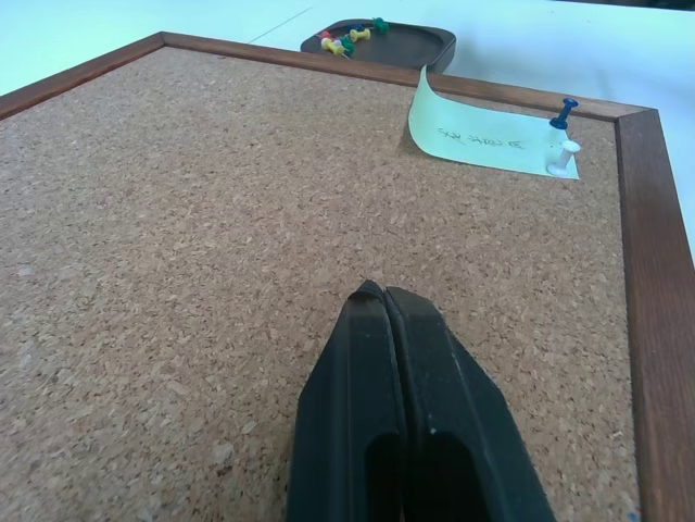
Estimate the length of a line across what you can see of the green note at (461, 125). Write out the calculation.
True span ≈ 6.4 cm
Edge pixels: (412, 104), (550, 163)
Span in pixels = √((550 - 412)² + (163 - 104)²) = 150 px
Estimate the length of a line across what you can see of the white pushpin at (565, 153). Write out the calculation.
True span ≈ 1.4 cm
Edge pixels: (553, 175), (573, 141)
Span in pixels = √((573 - 553)² + (175 - 141)²) = 39 px
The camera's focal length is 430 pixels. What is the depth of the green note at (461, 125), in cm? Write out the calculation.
Depth = focal length × true span / span in pixels = 430 × 6.4 / 150 = 18.3 cm
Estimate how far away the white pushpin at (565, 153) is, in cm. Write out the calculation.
Depth = focal length × true span / span in pixels = 430 × 1.4 / 39 = 15.4 cm
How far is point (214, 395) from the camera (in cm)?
9.5
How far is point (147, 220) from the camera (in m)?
0.139
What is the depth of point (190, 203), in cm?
14.6
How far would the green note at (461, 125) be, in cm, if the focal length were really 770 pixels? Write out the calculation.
Depth = focal length × true span / span in pixels = 770 × 6.4 / 150 = 32.9 cm
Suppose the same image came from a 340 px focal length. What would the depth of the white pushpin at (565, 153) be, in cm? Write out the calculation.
Depth = focal length × true span / span in pixels = 340 × 1.4 / 39 = 12.2 cm
